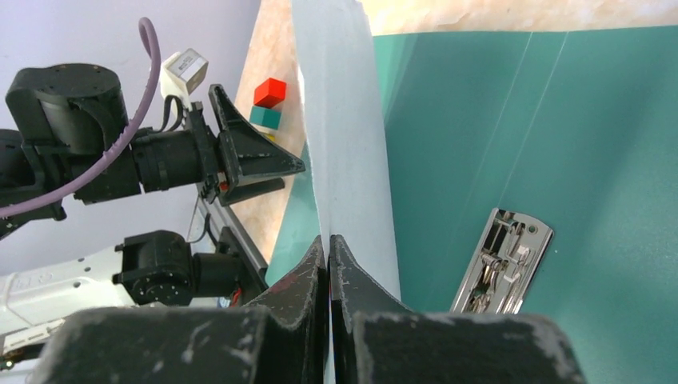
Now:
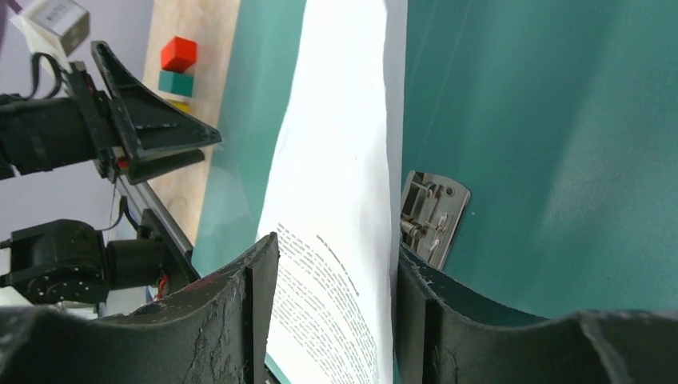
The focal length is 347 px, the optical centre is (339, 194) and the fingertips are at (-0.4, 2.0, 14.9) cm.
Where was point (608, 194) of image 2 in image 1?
out of view
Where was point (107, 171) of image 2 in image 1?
[208, 193]
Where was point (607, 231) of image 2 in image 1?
out of view
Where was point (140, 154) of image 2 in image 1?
[240, 179]
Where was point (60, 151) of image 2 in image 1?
[177, 174]
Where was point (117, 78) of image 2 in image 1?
[227, 114]
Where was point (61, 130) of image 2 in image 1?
[179, 156]
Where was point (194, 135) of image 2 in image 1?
[283, 164]
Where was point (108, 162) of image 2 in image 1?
[212, 185]
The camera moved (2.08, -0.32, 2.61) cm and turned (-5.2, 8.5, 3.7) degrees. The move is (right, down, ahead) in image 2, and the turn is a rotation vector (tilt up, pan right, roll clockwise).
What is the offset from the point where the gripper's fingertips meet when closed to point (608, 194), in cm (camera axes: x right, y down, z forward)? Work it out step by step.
In image 1: out of view, so can't triangulate
Depth: about 13.4 cm
Right of the camera: about 10.6 cm
Down from the camera: about 0.0 cm
From the fingertips = (right, down, depth) - fingertips = (10.6, 0.0, 13.4) - (-0.4, 2.0, 14.9) = (11.0, -2.0, -1.5) cm
Between the fingers? no
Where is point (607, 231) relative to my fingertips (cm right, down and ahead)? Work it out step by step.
In image 1: out of view, so can't triangulate
Depth: about 13.4 cm
Right of the camera: about 10.5 cm
Down from the camera: about 1.5 cm
From the fingertips = (right, down, depth) - fingertips = (10.5, 1.5, 13.4) - (-0.4, 2.0, 14.9) = (10.9, -0.5, -1.5) cm
Between the fingers? no
